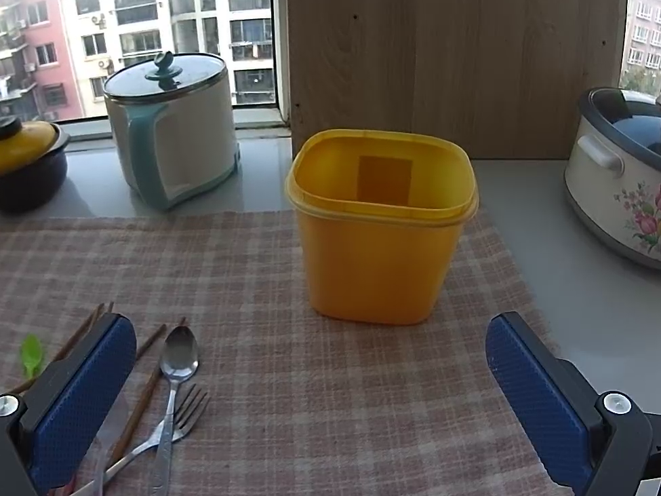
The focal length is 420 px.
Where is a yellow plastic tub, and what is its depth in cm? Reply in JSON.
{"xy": [352, 216], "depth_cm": 28.5}
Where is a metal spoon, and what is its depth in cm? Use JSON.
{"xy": [178, 363], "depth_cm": 32.3}
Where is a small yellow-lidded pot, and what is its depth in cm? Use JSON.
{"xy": [20, 167], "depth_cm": 46.8}
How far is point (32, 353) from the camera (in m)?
0.317
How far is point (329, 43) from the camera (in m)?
0.531
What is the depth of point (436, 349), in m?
0.342
